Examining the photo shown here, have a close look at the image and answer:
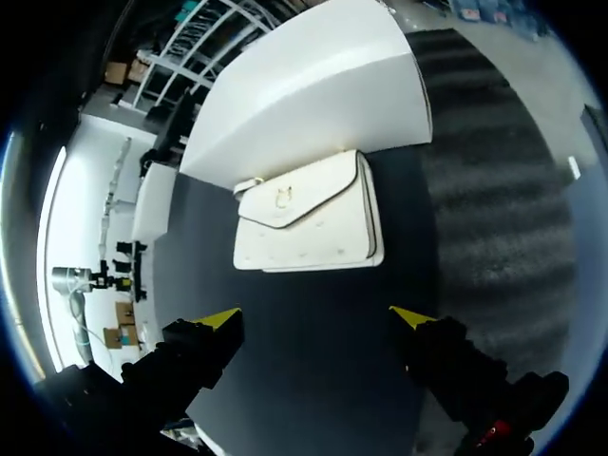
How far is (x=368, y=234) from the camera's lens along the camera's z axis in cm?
18.0

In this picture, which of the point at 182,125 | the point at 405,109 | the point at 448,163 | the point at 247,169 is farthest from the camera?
the point at 182,125

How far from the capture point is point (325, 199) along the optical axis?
20.6 centimetres

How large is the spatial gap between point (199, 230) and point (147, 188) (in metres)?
0.449

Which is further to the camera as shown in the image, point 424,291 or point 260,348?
point 260,348

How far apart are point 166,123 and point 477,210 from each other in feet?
8.414

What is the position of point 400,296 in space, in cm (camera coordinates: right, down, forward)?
(9.9, 7.0, 21.0)

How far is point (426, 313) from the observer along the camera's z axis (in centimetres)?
19.0

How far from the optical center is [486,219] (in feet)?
0.535

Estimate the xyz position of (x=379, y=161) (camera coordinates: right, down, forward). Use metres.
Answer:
(0.086, -0.099, 0.246)

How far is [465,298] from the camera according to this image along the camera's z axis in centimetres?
16.7

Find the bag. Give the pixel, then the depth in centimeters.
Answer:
(309, 227), 21.9 centimeters

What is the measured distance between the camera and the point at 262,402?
0.300 metres

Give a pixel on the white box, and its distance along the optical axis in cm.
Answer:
(313, 90), 15.4 cm

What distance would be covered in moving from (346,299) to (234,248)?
256 millimetres

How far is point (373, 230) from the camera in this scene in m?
0.197

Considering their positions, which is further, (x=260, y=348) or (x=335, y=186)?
(x=260, y=348)

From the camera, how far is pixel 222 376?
1.246 feet

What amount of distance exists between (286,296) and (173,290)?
569mm
